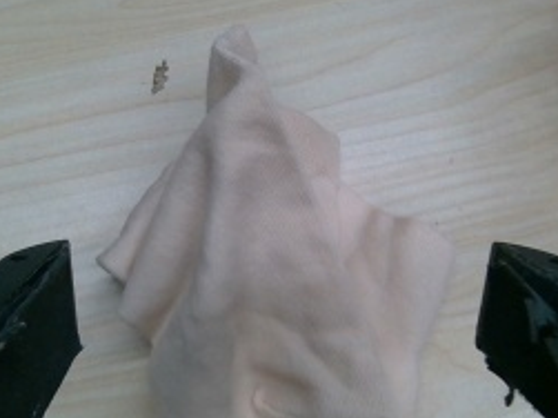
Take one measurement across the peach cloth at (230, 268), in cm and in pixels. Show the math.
Physical size ~ 11.7 cm
Edge pixels: (108, 250), (440, 299)
Size in pixels = sqrt((440 - 108)**2 + (299 - 250)**2) = 336 px
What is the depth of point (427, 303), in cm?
16.9
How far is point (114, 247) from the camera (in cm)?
16.0
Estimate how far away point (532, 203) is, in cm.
18.4
